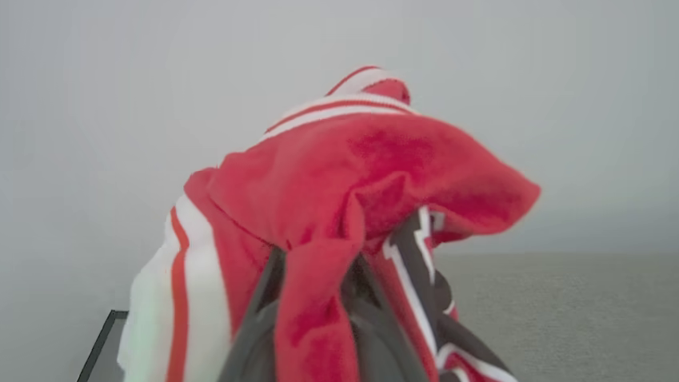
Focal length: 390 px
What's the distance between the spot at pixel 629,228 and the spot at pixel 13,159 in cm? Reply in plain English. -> Looks like 93.8 cm.
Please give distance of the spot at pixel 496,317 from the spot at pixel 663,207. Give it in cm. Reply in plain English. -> About 33.7 cm apart.
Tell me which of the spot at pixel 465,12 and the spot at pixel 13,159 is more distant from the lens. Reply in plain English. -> The spot at pixel 13,159 is the more distant one.
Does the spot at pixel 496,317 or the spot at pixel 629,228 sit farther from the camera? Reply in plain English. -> The spot at pixel 629,228 lies farther out.
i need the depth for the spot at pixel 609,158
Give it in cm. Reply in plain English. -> Roughly 52.7 cm.
